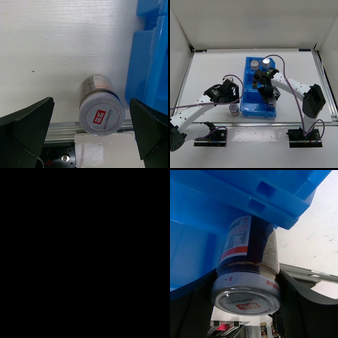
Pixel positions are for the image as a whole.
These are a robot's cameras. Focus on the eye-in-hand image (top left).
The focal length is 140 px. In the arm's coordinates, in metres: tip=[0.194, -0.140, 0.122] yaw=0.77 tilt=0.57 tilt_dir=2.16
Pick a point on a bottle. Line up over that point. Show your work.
Bottle: pixel (100, 115)
Going straight down, the gripper lands at: (86, 75)
Gap right in the image ≈ 0.013 m
Gap up in the image ≈ -0.029 m
Image right, in the arm's axes = (cos(yaw), sin(yaw)) = (cos(0.77), sin(0.77)) = (0.718, 0.696)
Image up, in the arm's axes = (-sin(yaw), cos(yaw)) = (-0.696, 0.718)
Move = gap right × image right + gap up × image up = 0.013 × (0.718, 0.696) + (-0.029) × (-0.696, 0.718) = (0.030, -0.012) m
Target = tip + move = (0.194, -0.140) + (0.030, -0.012) = (0.224, -0.152) m
Length of the move = √(0.030² + (-0.012)²) = 0.032 m
Lined up before the move (within 0.02 m)? 0.032 ≥ 0.02, so no
